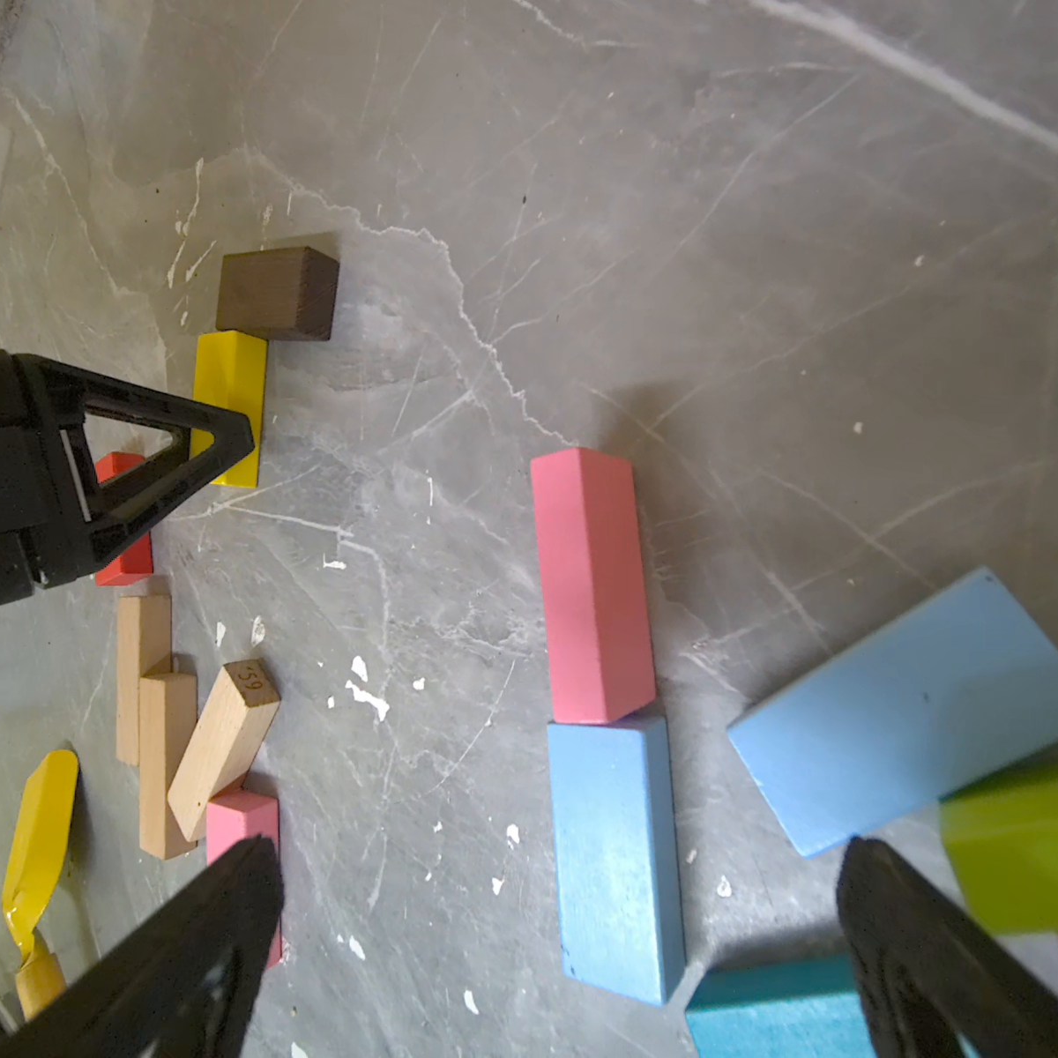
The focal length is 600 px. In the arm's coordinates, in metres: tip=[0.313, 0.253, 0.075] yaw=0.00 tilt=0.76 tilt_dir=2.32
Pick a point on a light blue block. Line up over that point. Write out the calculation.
Light blue block: at (613, 906)
Going straight down, the gripper lands at: (696, 761)
Offset right in the image ~ -0.016 m
Offset up in the image ~ -0.032 m
Image right, in the arm's axes = (cos(yaw), sin(yaw)) = (cos(0.00), sin(0.00)) = (1.000, 0.000)
Image up, in the arm's axes = (-sin(yaw), cos(yaw)) = (0.000, 1.000)
Move = offset right * image right + offset up * image up = -0.016 * (1.000, 0.000) + (-0.032) * (0.000, 1.000) = (-0.016, -0.032) m
Target = tip + move = (0.313, 0.253) + (-0.016, -0.032) = (0.297, 0.221) m
Length of the move = sqrt((-0.016)**2 + (-0.032)**2) = 0.036 m
Lined up before the move (within 0.02 m)? 0.036 >= 0.02, so no
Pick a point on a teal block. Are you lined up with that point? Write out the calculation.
Teal block: at (771, 1012)
Going straight down, the gripper lands at: (696, 761)
Offset right in the image ~ 0.021 m
Offset up in the image ~ -0.042 m
Image right, in the arm's axes = (cos(yaw), sin(yaw)) = (cos(0.00), sin(0.00)) = (1.000, 0.000)
Image up, in the arm's axes = (-sin(yaw), cos(yaw)) = (0.000, 1.000)
Move = offset right * image right + offset up * image up = 0.021 * (1.000, 0.000) + (-0.042) * (0.000, 1.000) = (0.021, -0.042) m
Target = tip + move = (0.313, 0.253) + (0.021, -0.042) = (0.334, 0.211) m
Length of the move = sqrt(0.021**2 + (-0.042)**2) = 0.047 m
Lined up (within 0.02 m)? 0.047 >= 0.02, so no
